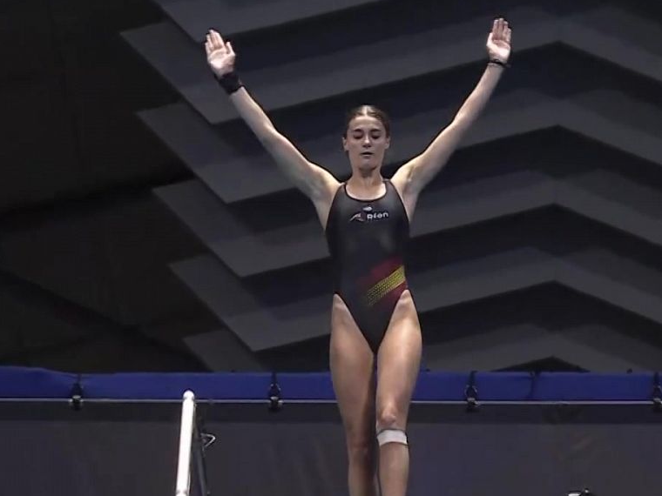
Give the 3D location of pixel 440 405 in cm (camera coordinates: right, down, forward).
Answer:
(54, 79, 1783)

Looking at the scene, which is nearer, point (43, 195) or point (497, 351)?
point (497, 351)

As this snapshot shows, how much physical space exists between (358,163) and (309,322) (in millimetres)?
12605

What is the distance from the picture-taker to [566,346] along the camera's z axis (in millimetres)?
27713

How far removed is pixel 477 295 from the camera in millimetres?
27153

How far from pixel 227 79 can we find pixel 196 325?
26.2 meters

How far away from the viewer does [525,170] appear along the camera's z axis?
87.9ft

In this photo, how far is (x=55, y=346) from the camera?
41.3 metres

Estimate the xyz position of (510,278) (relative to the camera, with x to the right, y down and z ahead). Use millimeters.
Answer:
(1364, 228, 27149)

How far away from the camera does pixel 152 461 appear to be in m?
17.6

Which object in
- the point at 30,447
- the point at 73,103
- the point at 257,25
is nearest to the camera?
the point at 30,447

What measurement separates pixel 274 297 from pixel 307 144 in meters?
1.74

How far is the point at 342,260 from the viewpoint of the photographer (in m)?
14.4

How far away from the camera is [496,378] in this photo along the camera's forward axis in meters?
18.0

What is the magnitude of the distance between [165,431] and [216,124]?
837cm

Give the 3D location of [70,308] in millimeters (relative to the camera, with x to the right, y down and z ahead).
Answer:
(-2853, 662, 39247)

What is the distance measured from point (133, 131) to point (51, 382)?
19.8m

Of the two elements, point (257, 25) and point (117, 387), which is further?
point (257, 25)

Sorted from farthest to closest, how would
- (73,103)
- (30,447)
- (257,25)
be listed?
1. (73,103)
2. (257,25)
3. (30,447)

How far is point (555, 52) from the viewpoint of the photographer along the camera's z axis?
26.1 metres

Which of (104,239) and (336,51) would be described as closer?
(336,51)

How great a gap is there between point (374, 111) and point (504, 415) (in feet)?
12.0

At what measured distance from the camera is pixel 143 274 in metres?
40.1
